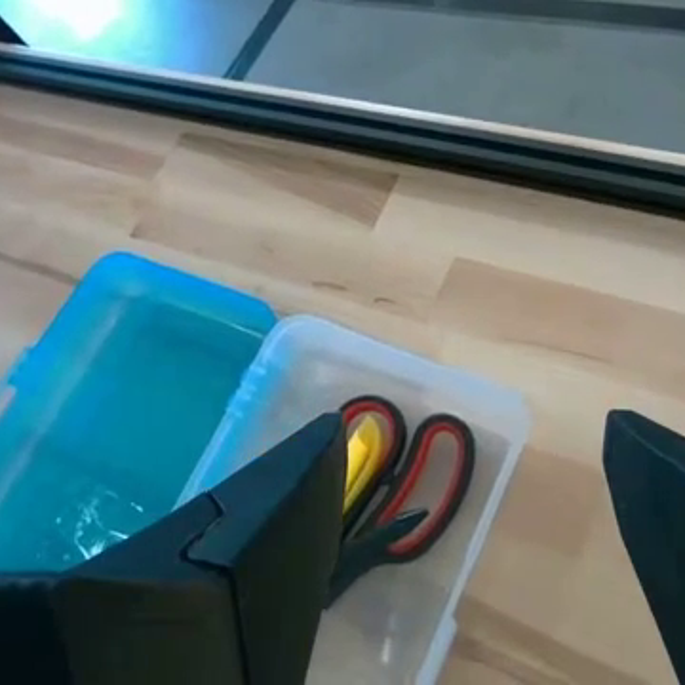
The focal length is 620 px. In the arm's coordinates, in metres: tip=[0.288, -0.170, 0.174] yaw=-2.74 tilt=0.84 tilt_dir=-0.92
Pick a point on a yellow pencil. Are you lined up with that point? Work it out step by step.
Yellow pencil: at (364, 453)
Going straight down, the gripper lands at: (567, 561)
Gap right in the image ≈ -0.085 m
Gap up in the image ≈ 0.046 m
Image right, in the arm's axes = (cos(yaw), sin(yaw)) = (cos(-2.74), sin(-2.74)) = (-0.920, -0.391)
Image up, in the arm's axes = (-sin(yaw), cos(yaw)) = (0.391, -0.920)
Move = gap right × image right + gap up × image up = -0.085 × (-0.920, -0.391) + 0.046 × (0.391, -0.920) = (0.096, -0.009) m
New position = tip + move = (0.288, -0.170) + (0.096, -0.009) = (0.384, -0.179) m
Length of the move = √(0.096² + (-0.009)²) = 0.096 m
Lined up (within 0.02 m)? 0.096 ≥ 0.02, so no
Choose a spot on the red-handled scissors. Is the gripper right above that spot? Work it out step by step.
Red-handled scissors: at (404, 474)
Going straight down, the gripper lands at: (567, 561)
Gap right in the image ≈ -0.069 m
Gap up in the image ≈ 0.038 m
Image right, in the arm's axes = (cos(yaw), sin(yaw)) = (cos(-2.74), sin(-2.74)) = (-0.920, -0.391)
Image up, in the arm's axes = (-sin(yaw), cos(yaw)) = (0.391, -0.920)
Move = gap right × image right + gap up × image up = -0.069 × (-0.920, -0.391) + 0.038 × (0.391, -0.920) = (0.078, -0.008) m
New position = tip + move = (0.288, -0.170) + (0.078, -0.008) = (0.366, -0.178) m
Length of the move = √(0.078² + (-0.008)²) = 0.078 m
Lined up (within 0.02 m)? 0.078 ≥ 0.02, so no
